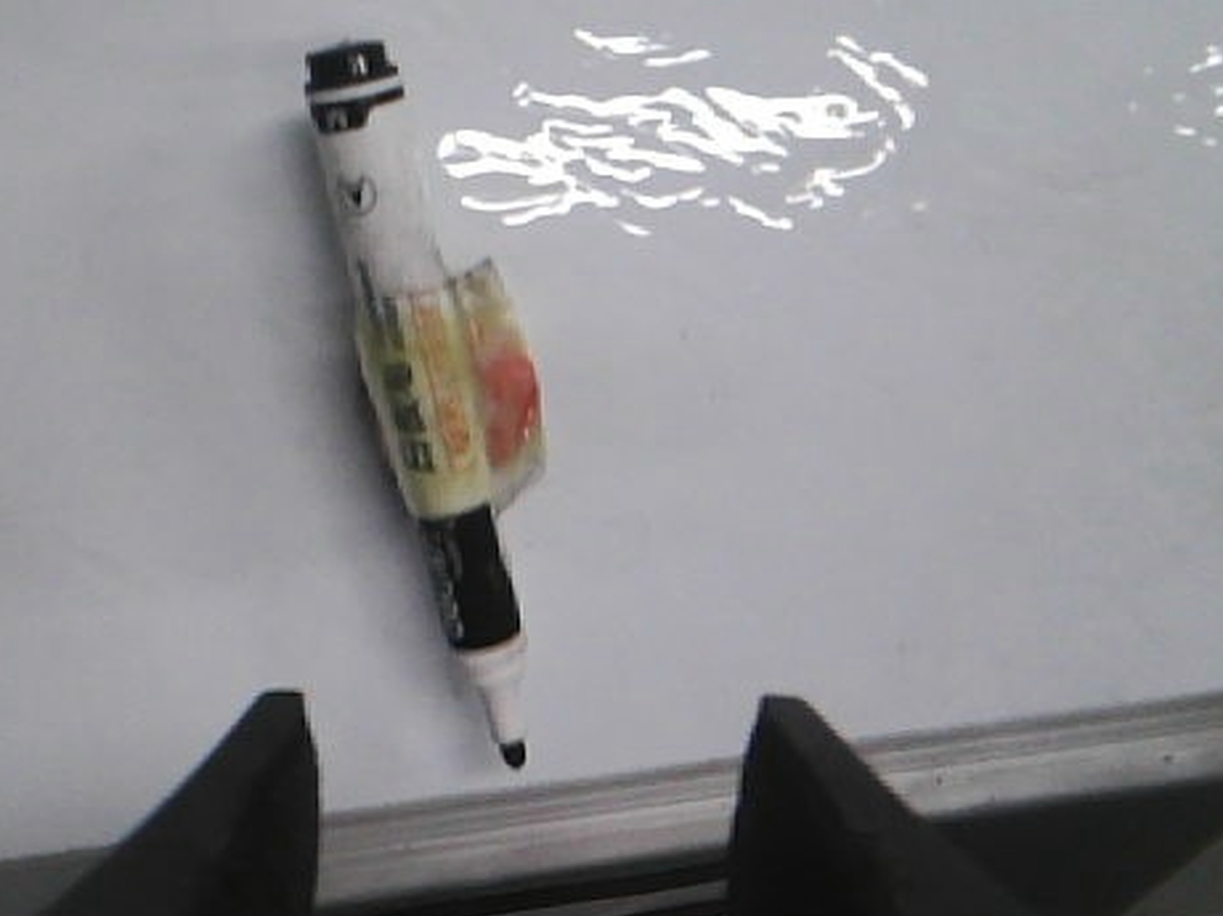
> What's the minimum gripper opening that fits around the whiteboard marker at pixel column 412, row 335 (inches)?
It's about 0.7 in across.
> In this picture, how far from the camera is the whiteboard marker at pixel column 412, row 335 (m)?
It's roughly 0.210 m from the lens.
